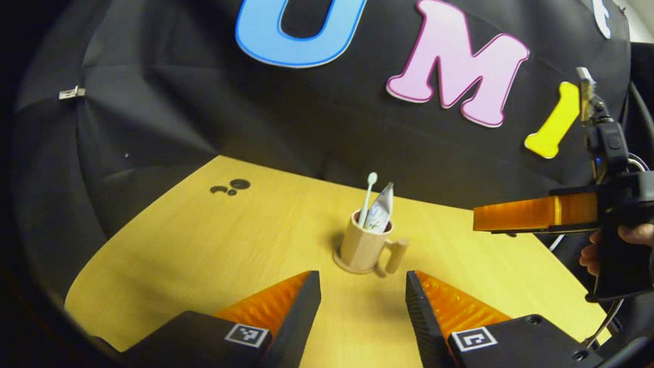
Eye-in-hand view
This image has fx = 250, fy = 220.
Operator: Figure out the depth difference between the spot at pixel x=294, y=167 and the closer spot at pixel x=254, y=230
Answer in centimetres.
Robot: 26.3
Operator: The spot at pixel x=259, y=84 or the spot at pixel x=399, y=274, which one's closer?
Robot: spot at pixel x=399, y=274
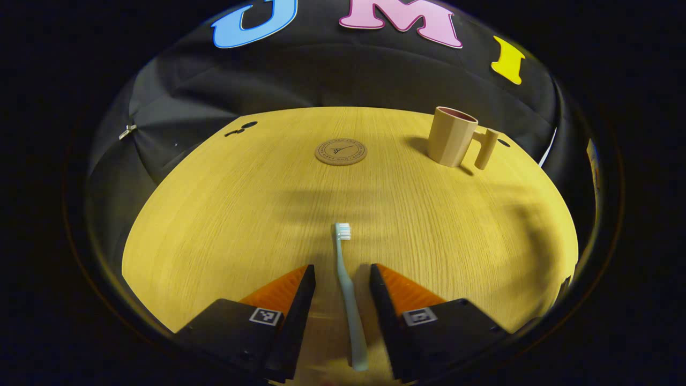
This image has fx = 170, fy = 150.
Operator: Figure out the depth difference between the spot at pixel x=358, y=141 and the closer toothbrush at x=347, y=289
Answer in centimetres.
Robot: 18.6
Operator: The spot at pixel x=312, y=158 or the wood desk at x=225, y=214, which one's closer?
Robot: wood desk at x=225, y=214
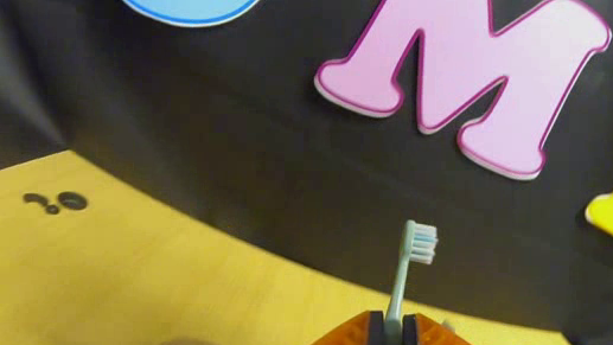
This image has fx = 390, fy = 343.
Operator: The spot at pixel x=463, y=273 or the spot at pixel x=585, y=160, which one's closer?
Robot: spot at pixel x=585, y=160
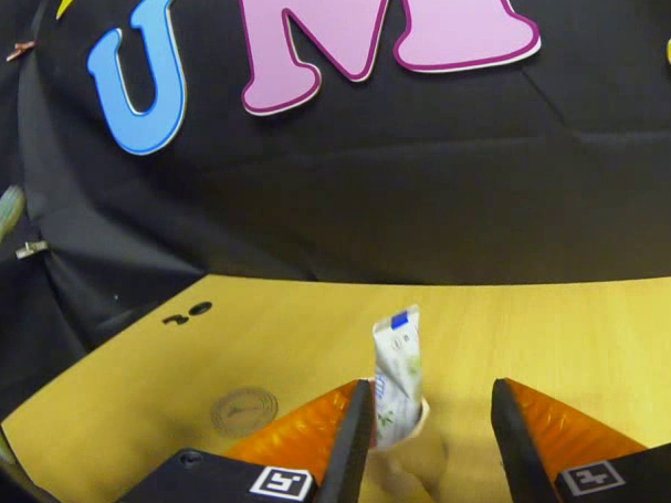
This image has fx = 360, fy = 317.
Operator: The spot at pixel x=206, y=323 or the toothpaste at x=397, y=377, which one's closer?
Robot: toothpaste at x=397, y=377
